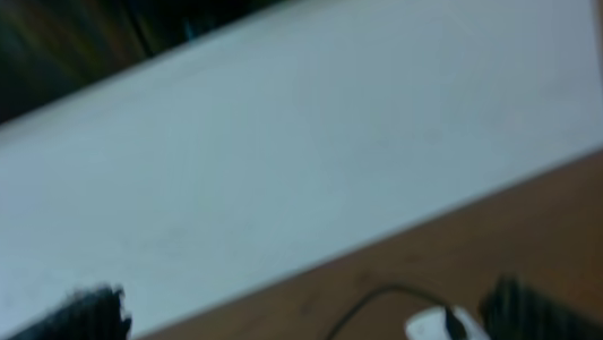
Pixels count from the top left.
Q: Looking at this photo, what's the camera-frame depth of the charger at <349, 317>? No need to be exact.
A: 47 centimeters
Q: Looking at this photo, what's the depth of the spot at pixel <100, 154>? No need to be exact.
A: 51 centimeters
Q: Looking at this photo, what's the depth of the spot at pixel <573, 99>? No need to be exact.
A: 58 centimeters
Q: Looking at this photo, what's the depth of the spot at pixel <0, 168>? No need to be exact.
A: 49 centimeters
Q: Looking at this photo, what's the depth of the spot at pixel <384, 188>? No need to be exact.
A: 58 centimeters
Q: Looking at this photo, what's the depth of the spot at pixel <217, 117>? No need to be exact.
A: 51 centimeters
